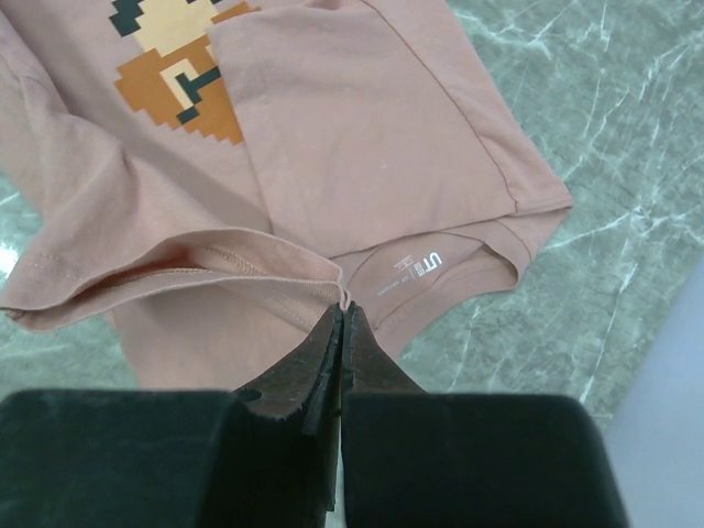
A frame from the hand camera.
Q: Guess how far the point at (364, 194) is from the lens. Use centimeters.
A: 32 centimeters
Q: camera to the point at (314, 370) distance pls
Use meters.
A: 0.09 meters
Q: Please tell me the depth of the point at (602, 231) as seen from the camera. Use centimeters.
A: 38 centimeters
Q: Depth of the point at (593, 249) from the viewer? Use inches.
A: 15 inches
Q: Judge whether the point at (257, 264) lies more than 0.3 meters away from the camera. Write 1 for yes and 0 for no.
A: 0
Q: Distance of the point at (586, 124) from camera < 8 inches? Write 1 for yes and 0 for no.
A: 0
